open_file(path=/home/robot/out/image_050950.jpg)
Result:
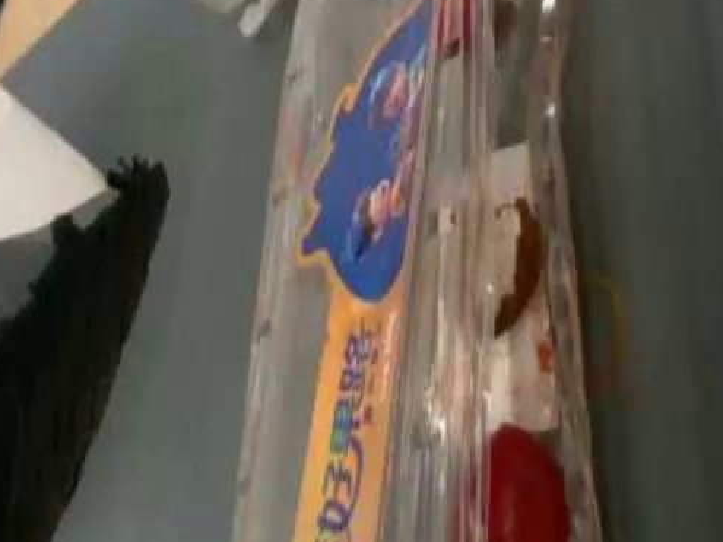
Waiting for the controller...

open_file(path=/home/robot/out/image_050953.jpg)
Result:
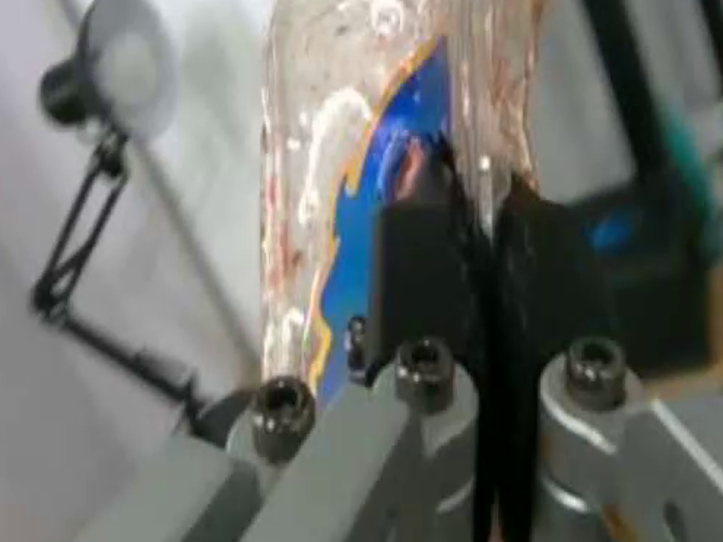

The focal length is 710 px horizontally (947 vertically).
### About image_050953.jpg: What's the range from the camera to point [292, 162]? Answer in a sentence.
The estimated depth of point [292, 162] from the camera is 6.6 inches.

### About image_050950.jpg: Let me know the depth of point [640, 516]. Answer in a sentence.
Looking through the camera, point [640, 516] is about 6.5 inches away.

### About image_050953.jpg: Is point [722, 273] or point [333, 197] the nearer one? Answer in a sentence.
Depth-wise, of point [722, 273] and point [333, 197], the nearer is point [333, 197].

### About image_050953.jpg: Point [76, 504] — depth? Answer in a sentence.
The image puts point [76, 504] at a depth of 50.2 inches.

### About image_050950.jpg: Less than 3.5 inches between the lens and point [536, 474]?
No

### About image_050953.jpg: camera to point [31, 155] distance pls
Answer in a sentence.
From the lens, point [31, 155] is about 44.1 inches away.

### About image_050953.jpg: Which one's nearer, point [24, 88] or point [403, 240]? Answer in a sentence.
Comparing point [24, 88] with point [403, 240], the nearer to the camera is point [403, 240].

